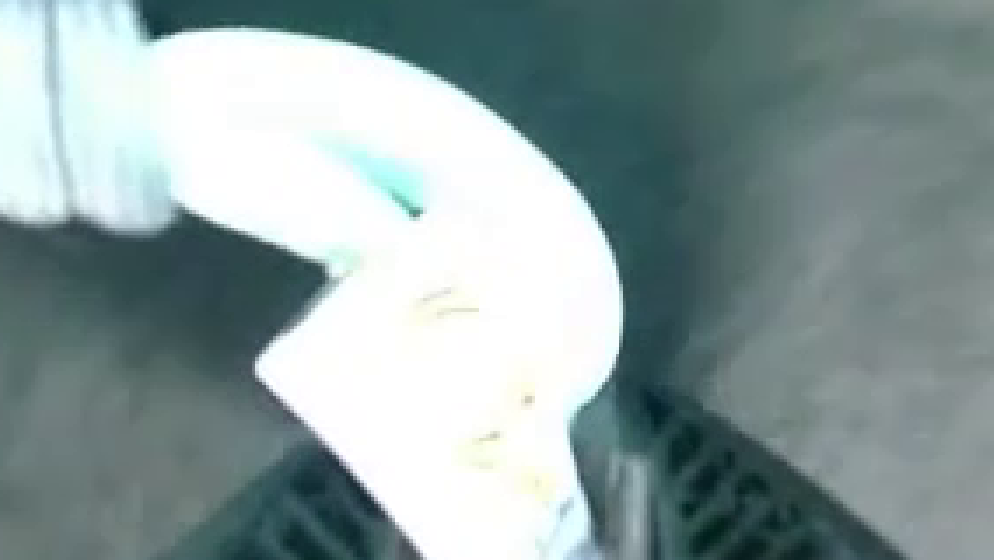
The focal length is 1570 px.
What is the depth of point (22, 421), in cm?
12.9
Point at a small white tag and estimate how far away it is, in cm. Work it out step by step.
Location: (421, 369)
Edge pixels: (352, 275), (584, 537)
Span in the image = √((584 − 352)² + (537 − 275)²) = 350 px
Real span ≈ 2.7 cm
Depth = focal length × real span ÷ span in the image = 1570 × 2.7 ÷ 350 = 12.1 cm
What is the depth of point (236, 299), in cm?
12.7
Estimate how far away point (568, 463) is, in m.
0.121
